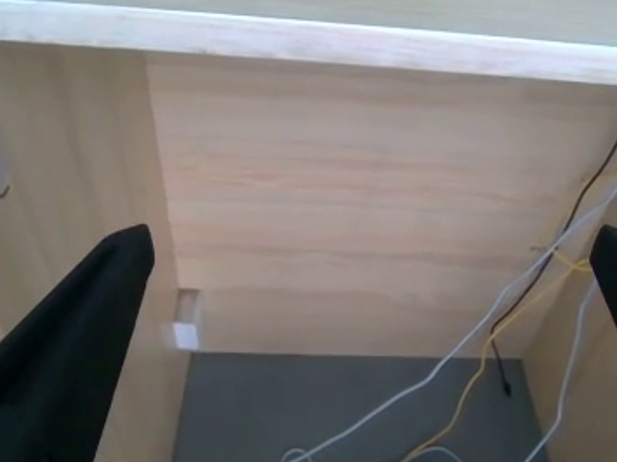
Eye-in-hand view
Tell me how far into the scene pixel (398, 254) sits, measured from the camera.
1042 millimetres.

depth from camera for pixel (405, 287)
It's roughly 1097 millimetres from the lens.

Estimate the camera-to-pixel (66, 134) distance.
The camera is 516 millimetres from pixel (66, 134).

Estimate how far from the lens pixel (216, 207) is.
About 963 millimetres.

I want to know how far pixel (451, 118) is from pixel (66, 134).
roughly 540 millimetres

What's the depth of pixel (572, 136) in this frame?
Its depth is about 873 millimetres.

